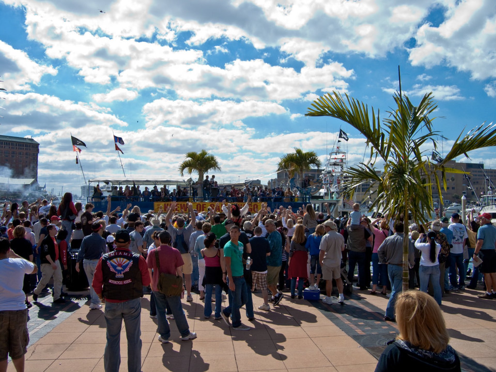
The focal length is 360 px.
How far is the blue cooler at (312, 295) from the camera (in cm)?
803.9
